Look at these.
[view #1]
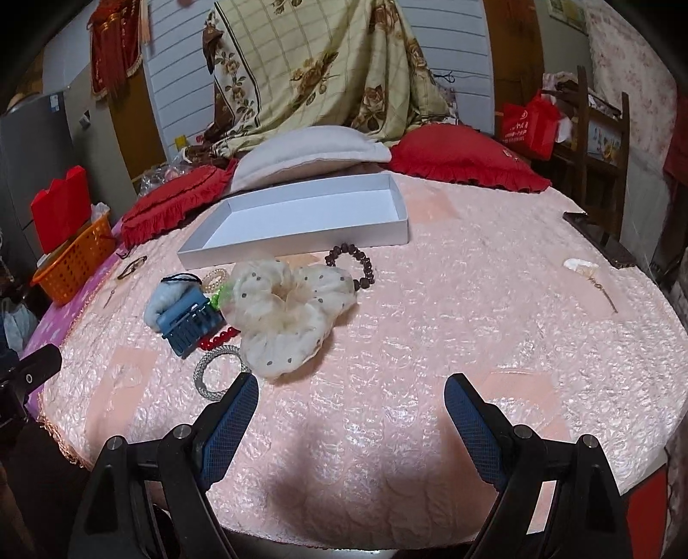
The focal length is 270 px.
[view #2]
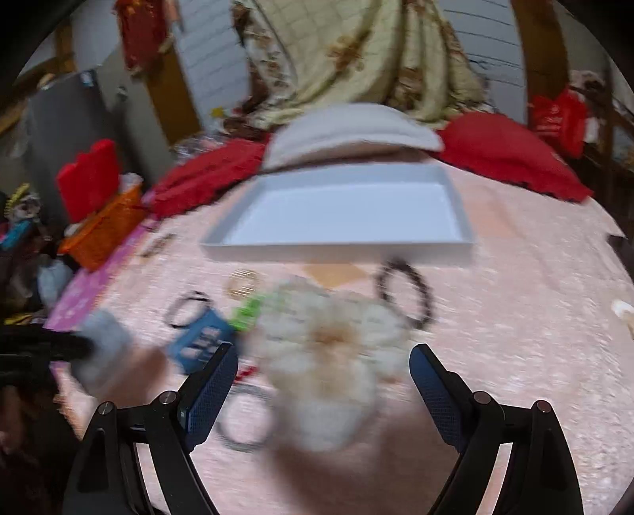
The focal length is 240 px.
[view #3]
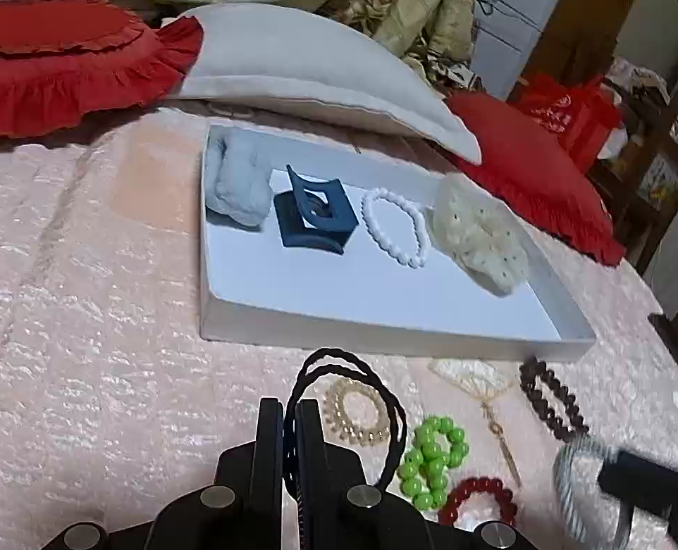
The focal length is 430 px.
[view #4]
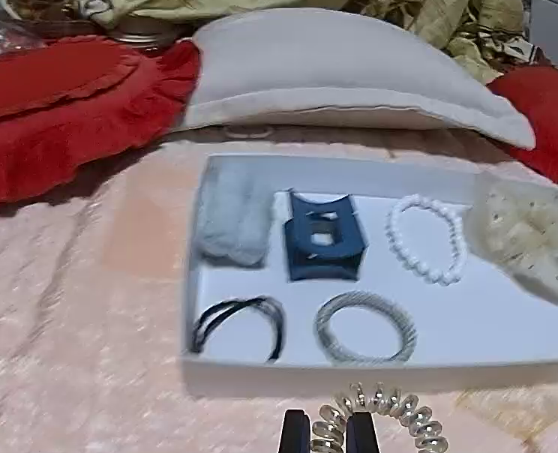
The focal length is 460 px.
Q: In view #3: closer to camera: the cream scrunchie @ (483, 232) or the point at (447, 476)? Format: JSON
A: {"value": "point at (447, 476)"}
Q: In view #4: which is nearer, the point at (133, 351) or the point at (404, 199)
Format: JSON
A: {"value": "point at (133, 351)"}
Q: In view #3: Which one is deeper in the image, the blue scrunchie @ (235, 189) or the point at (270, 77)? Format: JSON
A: {"value": "point at (270, 77)"}
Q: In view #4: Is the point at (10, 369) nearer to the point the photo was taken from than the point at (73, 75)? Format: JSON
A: {"value": true}
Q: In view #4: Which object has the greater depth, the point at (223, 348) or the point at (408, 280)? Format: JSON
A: {"value": "point at (408, 280)"}
